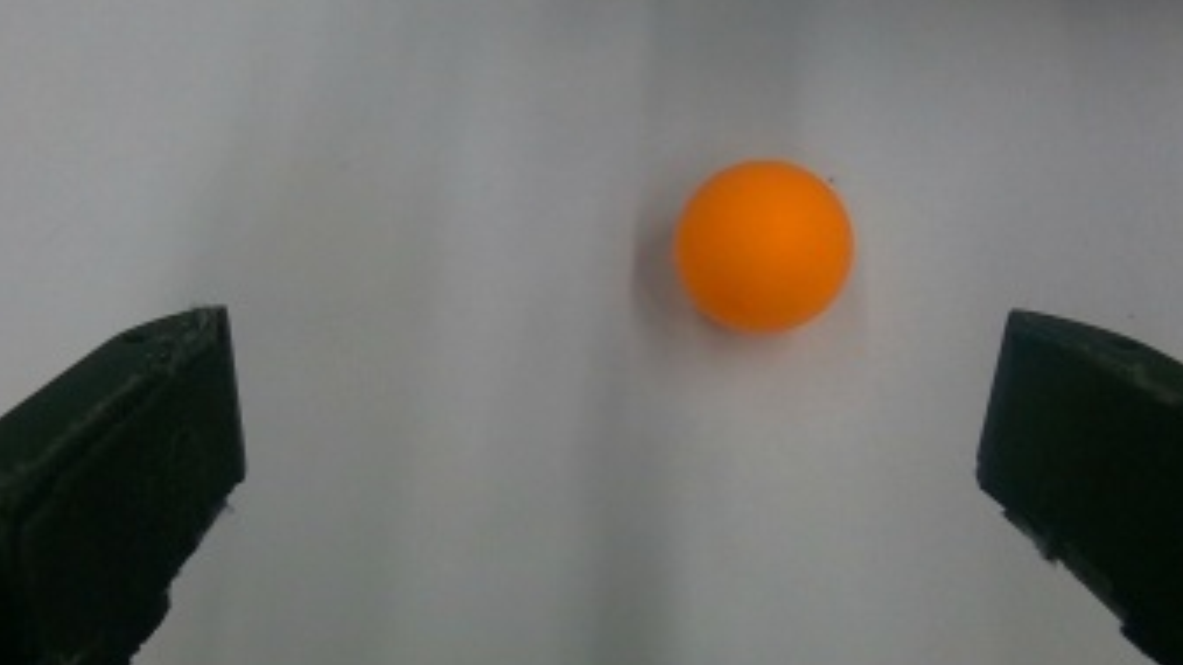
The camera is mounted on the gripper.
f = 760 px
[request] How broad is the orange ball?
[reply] 3.8 cm
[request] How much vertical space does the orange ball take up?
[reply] 3.6 cm
